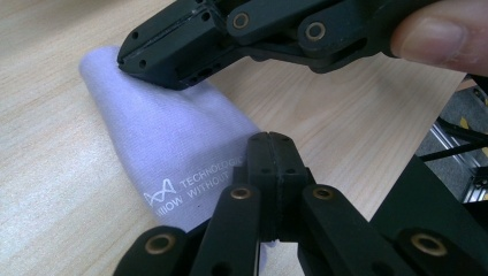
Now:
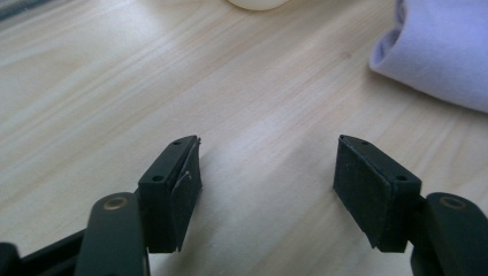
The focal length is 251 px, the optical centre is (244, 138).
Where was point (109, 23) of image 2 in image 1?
out of view
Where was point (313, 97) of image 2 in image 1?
[41, 123]
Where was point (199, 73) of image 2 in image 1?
out of view
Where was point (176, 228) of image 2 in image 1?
on the gripper
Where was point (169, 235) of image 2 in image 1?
on the gripper
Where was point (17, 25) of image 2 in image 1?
out of view
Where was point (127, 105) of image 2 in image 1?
out of view
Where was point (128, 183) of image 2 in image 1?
out of view
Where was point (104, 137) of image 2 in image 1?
out of view
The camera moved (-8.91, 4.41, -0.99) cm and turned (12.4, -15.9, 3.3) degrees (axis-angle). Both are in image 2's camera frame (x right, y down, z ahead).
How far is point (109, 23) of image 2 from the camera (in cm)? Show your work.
In image 1: out of view, so can't triangulate
Depth ≈ 14.4 cm
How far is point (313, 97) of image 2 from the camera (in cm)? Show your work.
In image 1: (41, 123)
Lens distortion: small
Without the rotation = (41, 123) rotated by (-12.4, 15.9, -3.3) degrees = (136, 184)
Shift in x = 136 − 313 = -177 px
Pixels from centre = 136 − 244 = -108 px
Depth = (focal length × move right − pixels from centre × move ahead) / shift = (251 × (-8.91) − (-108) × (-0.99)) / (-177) = (-2236.41 − 106.92) / (-177) = -2343.33 / (-177) = 13.2 cm
